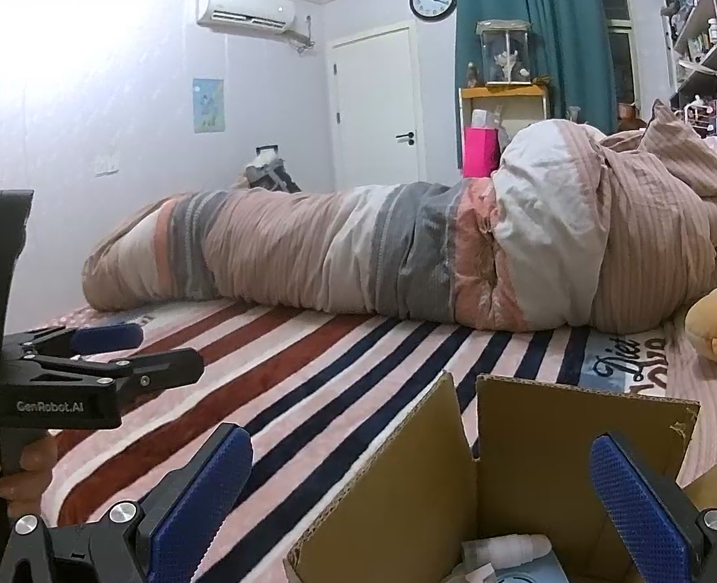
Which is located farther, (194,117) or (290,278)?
(194,117)

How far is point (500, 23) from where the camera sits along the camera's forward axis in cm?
227.4

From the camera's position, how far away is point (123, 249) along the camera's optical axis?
931 mm

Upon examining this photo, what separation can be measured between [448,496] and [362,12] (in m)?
3.96

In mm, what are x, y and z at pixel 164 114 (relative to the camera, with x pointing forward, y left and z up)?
(2327, 1350, 1196)

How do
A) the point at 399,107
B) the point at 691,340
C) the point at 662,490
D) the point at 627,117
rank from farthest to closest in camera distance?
1. the point at 399,107
2. the point at 627,117
3. the point at 691,340
4. the point at 662,490

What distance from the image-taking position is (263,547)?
1.003 feet

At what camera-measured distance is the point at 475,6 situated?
97.04 inches

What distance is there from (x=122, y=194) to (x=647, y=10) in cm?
380.3

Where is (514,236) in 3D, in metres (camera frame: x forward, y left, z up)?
(0.574, -0.235, 0.086)

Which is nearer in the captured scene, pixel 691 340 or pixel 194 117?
pixel 691 340

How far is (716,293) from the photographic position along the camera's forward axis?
0.35 metres

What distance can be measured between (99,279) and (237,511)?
2.857 ft

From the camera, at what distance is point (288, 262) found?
0.80 m

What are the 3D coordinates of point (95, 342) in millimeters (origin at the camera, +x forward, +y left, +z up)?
(243, 191, -33)

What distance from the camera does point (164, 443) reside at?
45.9cm

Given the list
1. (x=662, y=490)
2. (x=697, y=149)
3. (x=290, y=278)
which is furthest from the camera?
(x=290, y=278)

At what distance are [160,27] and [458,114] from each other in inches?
94.40

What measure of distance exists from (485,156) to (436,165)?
0.70 metres

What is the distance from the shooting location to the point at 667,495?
6.4cm

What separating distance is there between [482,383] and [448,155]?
323.3 centimetres

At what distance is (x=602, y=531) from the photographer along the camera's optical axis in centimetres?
19.3

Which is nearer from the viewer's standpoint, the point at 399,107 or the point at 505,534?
the point at 505,534
